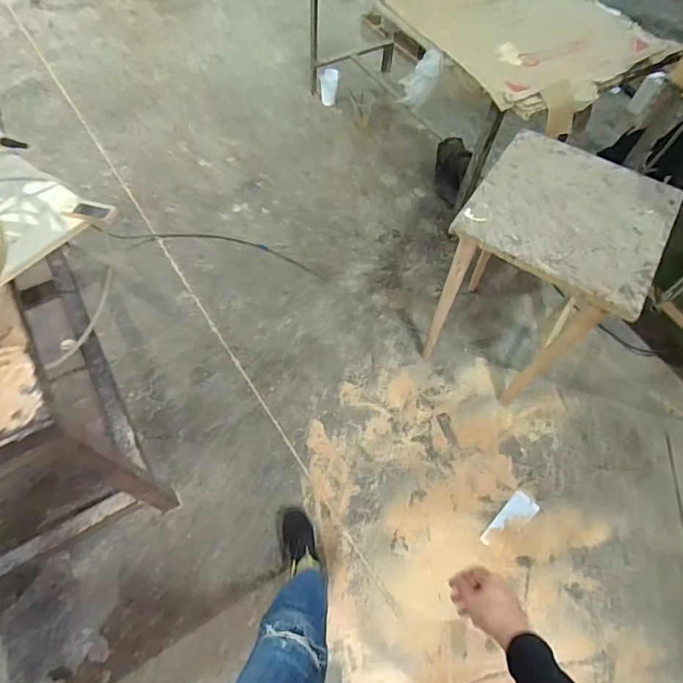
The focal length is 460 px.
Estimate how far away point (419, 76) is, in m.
1.457
